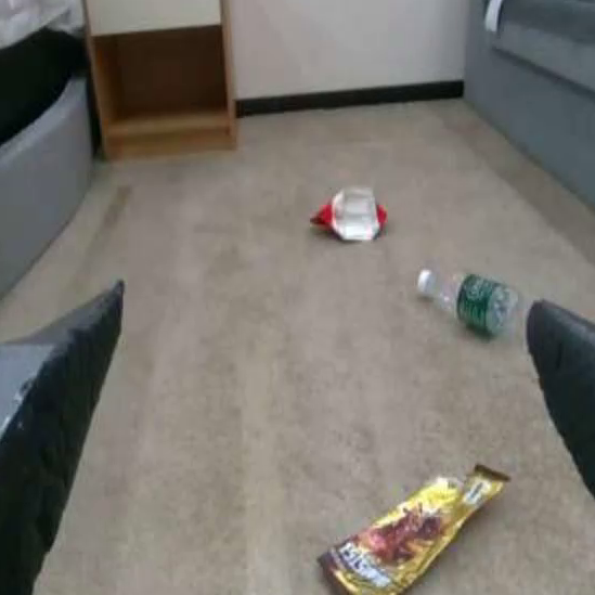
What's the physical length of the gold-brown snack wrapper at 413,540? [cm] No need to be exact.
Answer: 21 cm
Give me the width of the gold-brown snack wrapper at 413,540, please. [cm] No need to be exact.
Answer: 7 cm
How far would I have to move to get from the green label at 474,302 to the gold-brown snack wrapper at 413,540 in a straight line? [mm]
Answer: 350 mm
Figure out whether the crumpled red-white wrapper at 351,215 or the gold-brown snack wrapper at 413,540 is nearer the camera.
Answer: the gold-brown snack wrapper
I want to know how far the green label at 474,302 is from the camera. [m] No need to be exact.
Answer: 0.81 m
